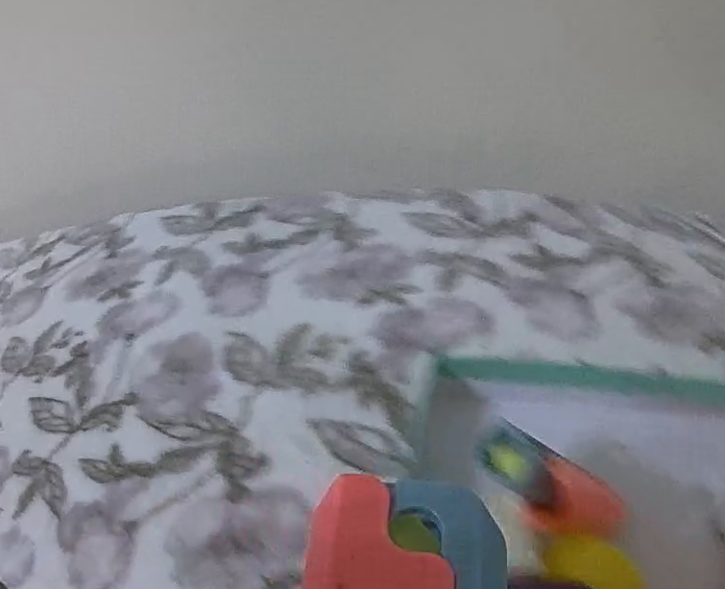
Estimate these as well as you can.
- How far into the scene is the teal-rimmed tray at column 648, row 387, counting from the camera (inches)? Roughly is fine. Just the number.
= 11
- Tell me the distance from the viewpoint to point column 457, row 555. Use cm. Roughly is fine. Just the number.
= 10
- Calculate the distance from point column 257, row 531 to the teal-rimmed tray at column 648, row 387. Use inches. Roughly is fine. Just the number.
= 8
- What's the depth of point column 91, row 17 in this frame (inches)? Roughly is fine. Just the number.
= 17
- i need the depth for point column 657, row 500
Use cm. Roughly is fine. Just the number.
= 24
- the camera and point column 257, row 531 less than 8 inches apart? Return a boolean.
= false
